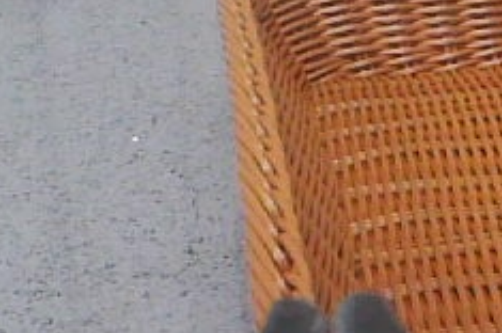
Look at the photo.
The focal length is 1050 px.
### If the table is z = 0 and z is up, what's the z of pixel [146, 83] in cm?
0.0 cm.

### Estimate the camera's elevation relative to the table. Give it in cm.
22.7 cm.

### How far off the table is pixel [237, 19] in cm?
6.6 cm.

